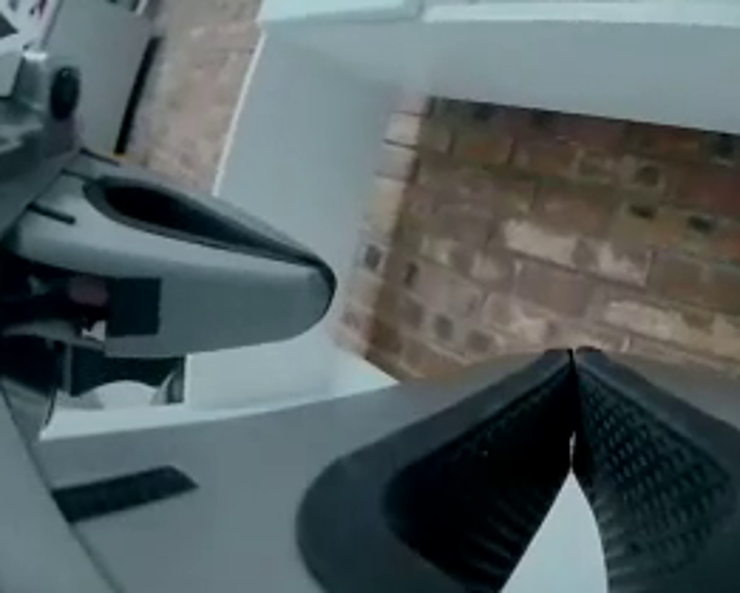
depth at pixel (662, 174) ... 42.0 centimetres
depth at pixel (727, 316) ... 38.5 centimetres
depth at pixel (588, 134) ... 49.0 centimetres
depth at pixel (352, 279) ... 87.4 centimetres
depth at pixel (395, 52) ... 43.2 centimetres
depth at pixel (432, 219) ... 71.5 centimetres
